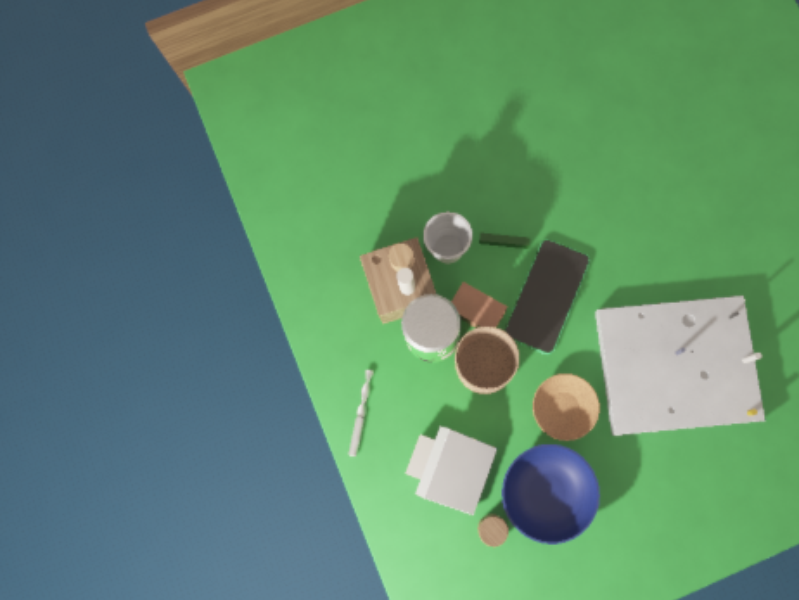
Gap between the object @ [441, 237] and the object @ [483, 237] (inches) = 0.8
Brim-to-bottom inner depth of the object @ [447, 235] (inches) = 2.3
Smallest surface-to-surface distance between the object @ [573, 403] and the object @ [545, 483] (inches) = 0.5
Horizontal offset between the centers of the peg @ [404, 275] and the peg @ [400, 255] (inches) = 1.5
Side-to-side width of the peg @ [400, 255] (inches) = 1.3
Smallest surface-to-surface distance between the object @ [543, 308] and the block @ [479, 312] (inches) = 0.3
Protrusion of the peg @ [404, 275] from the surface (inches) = 2.6
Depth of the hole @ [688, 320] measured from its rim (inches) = 0.2
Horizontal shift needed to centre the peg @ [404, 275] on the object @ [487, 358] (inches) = 5.6
